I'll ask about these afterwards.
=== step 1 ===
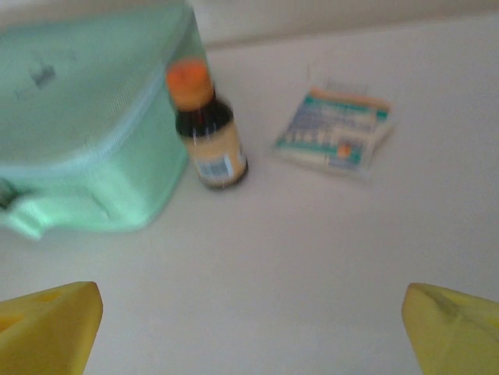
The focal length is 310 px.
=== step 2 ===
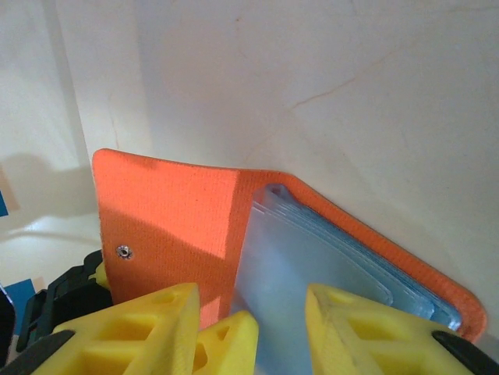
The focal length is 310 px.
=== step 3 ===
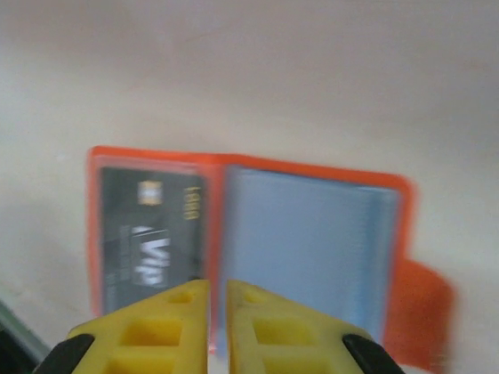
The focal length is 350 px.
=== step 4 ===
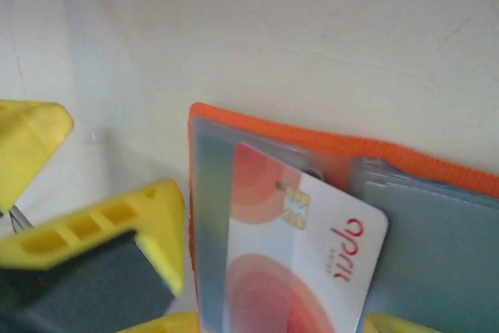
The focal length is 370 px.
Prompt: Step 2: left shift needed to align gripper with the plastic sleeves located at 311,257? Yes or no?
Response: no

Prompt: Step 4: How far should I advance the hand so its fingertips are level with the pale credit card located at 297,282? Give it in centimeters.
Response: The pale credit card located at 297,282 is 2.7 cm ahead.

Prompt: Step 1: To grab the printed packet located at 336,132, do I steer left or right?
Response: Going by the photo, right.

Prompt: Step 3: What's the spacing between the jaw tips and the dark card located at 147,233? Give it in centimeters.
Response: approx 8.1 cm

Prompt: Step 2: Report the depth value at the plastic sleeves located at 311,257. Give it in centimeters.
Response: That's 10.4 cm.

